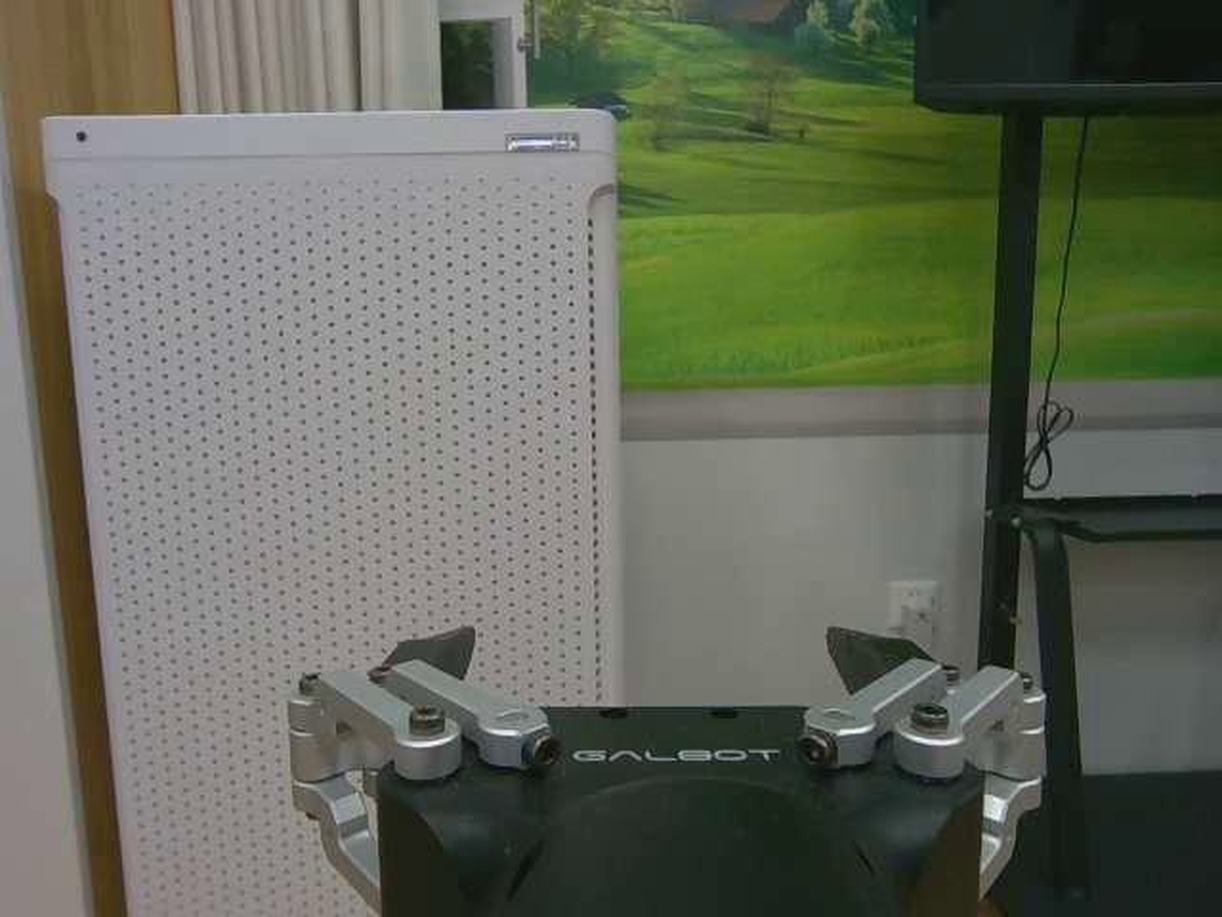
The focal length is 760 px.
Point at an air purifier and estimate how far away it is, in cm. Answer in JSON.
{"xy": [346, 518], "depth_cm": 77.7}
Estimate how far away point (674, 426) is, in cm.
129.7
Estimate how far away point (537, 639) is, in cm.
79.3
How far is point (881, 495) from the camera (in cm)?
131.2
